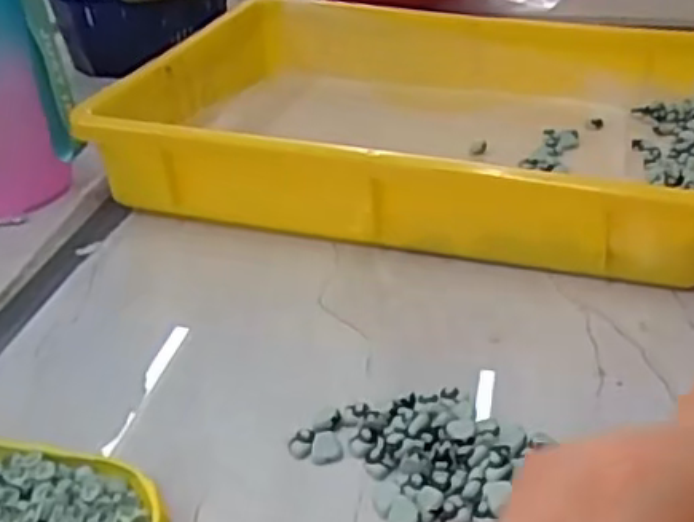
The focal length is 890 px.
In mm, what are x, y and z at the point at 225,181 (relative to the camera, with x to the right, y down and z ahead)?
(-66, -44, 496)

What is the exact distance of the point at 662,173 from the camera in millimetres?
531

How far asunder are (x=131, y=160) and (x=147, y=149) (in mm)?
19

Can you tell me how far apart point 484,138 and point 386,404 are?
10.24 inches

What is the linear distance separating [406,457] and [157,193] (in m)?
0.246

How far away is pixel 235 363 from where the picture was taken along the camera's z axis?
1.395 ft

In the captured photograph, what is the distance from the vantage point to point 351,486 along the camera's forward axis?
356 mm

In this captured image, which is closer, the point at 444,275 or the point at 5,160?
the point at 444,275

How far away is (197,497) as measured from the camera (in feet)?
1.183

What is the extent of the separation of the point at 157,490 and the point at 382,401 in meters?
0.096

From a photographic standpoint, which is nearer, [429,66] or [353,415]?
[353,415]

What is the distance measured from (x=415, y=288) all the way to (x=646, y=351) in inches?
4.85

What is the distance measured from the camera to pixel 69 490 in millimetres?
355

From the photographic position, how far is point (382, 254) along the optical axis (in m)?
0.494

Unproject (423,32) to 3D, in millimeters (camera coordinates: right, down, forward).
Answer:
(56, -167, 636)

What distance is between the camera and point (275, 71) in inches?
27.14

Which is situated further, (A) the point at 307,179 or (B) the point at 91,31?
(B) the point at 91,31

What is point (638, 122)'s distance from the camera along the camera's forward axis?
600mm

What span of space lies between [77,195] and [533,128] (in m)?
0.301

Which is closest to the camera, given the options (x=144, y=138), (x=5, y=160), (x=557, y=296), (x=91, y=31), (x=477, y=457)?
(x=477, y=457)

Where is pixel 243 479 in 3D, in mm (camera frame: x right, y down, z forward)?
(-40, 86, 366)

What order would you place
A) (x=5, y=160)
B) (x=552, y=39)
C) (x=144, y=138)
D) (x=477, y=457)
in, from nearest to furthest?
(x=477, y=457)
(x=144, y=138)
(x=5, y=160)
(x=552, y=39)

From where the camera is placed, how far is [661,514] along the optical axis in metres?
0.172
